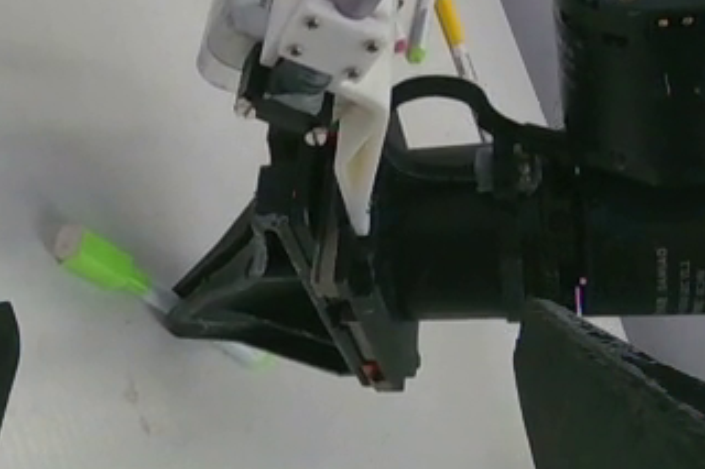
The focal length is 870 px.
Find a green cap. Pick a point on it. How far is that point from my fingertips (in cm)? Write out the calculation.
Where the fingertips would meet: pixel (259, 320), depth ≈ 14.9 cm
Green cap: pixel (89, 256), depth ≈ 31.5 cm
Forward = object depth - fingertip depth = 31.5 - 14.9 = 16.6 cm
Right of the fingertips ≈ -6.2 cm
Down from the fingertips ≈ -0.3 cm
Straight-line distance = sqrt(forward^2 + right^2 + down^2) = sqrt(16.6^2 + (-6.2)^2 + (-0.3)^2) = 17.7 cm
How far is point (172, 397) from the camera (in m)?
0.340
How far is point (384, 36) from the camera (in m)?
0.193
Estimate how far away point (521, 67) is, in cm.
76.7
